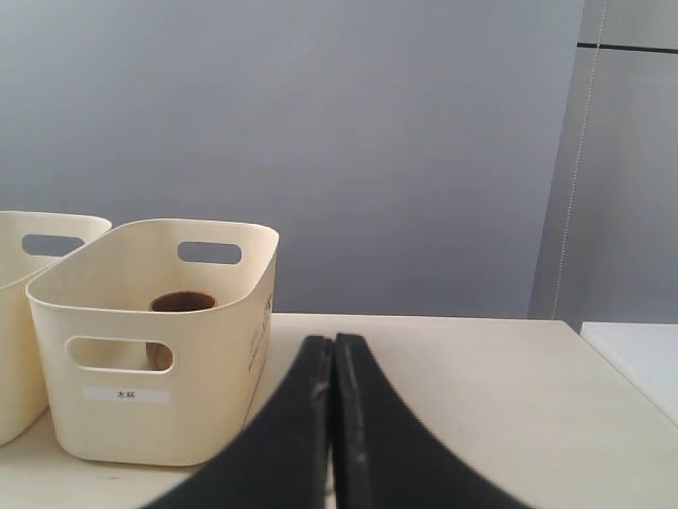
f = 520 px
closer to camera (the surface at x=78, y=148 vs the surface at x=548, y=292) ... the surface at x=78, y=148
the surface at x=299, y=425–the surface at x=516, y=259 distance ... 103.5 centimeters
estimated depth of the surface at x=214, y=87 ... 90.8 centimeters
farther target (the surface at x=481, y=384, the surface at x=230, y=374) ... the surface at x=481, y=384
